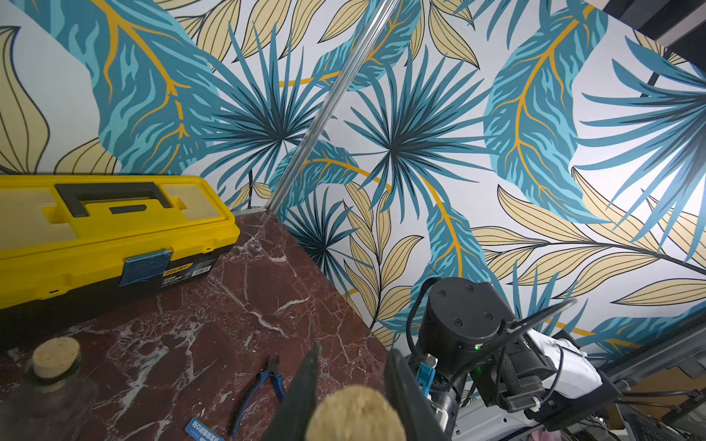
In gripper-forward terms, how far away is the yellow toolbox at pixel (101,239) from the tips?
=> ~23.8 cm
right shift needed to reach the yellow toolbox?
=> no
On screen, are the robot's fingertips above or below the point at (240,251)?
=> below
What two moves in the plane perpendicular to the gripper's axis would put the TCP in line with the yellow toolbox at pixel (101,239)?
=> left: 35.5 cm, then down: 9.4 cm
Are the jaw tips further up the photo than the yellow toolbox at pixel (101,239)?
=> no
